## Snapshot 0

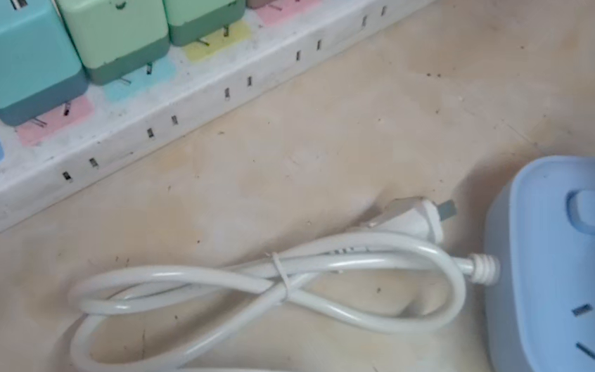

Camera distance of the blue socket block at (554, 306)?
about 18 cm
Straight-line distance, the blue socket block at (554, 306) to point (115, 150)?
about 19 cm
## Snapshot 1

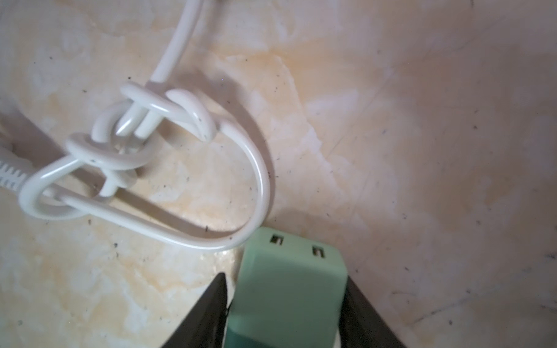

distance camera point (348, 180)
about 10 cm
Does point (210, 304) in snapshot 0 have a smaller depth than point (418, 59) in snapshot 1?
no
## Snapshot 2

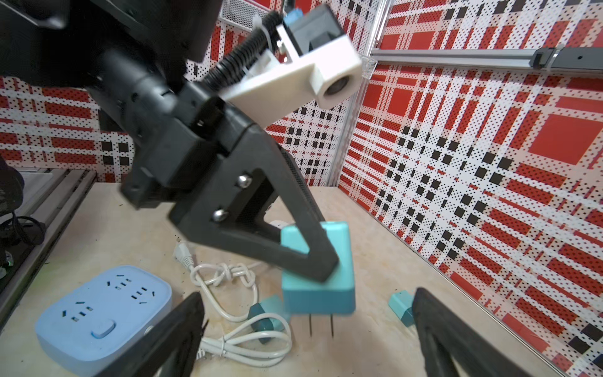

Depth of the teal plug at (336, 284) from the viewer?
about 11 cm
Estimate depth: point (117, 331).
about 22 cm
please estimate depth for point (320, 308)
about 12 cm
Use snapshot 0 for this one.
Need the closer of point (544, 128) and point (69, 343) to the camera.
point (69, 343)
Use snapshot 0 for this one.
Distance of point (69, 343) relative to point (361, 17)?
about 20 cm
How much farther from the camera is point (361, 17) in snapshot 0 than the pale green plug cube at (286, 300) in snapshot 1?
18 cm
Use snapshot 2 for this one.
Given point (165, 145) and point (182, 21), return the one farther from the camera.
point (182, 21)
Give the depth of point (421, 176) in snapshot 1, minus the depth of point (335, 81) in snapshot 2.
-4 cm
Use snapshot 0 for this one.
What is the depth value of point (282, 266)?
about 18 cm
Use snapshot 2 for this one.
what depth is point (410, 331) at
about 35 cm
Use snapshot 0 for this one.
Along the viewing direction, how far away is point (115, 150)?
about 21 cm
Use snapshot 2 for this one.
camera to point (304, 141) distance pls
about 77 cm
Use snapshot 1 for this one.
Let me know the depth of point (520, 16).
about 9 cm
